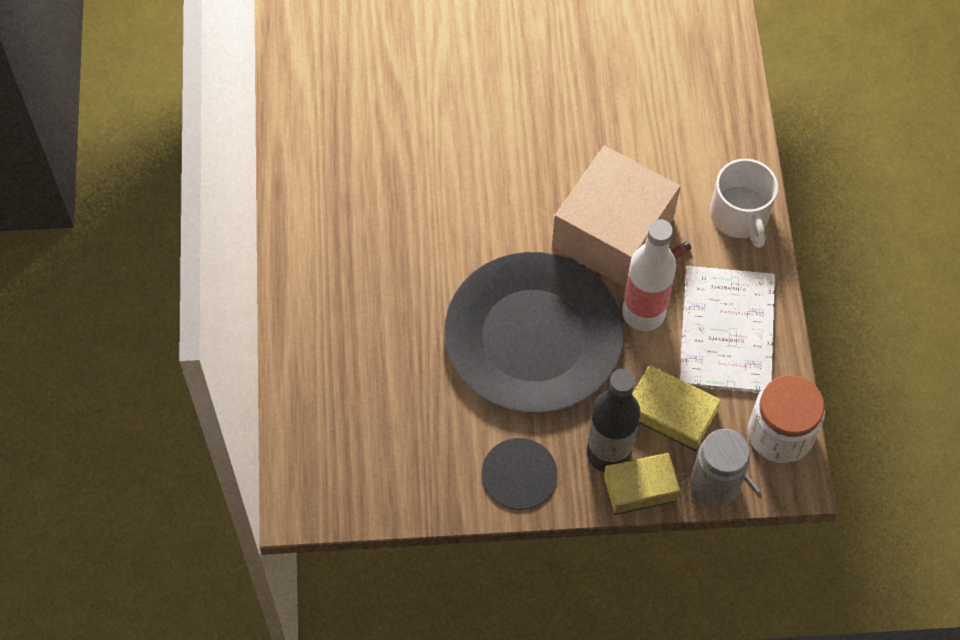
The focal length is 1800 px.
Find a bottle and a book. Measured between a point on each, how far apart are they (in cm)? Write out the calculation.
Bottle: pixel (650, 279), depth ~ 235.1 cm
Book: pixel (727, 329), depth ~ 247.1 cm
Offset across the image ~ 13.4 cm
Depth offset = 247.1 - 235.1 = 12.0 cm
Total distance = sqrt(offset across the image**2 + depth offset**2) = sqrt(13.4**2 + 12.0**2) = 18.0 cm
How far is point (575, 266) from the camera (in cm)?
250.3
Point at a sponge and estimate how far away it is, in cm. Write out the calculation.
Pixel: (641, 484)
Edges: (607, 491), (675, 476)
Span in pixels = sqrt((675 - 607)**2 + (491 - 476)**2) = 70 px
True span ~ 9.0 cm
Depth = focal length * true span / span in pixels = 1800 * 9.0 / 70 = 231.4 cm
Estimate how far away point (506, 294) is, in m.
2.498
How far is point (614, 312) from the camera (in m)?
2.472
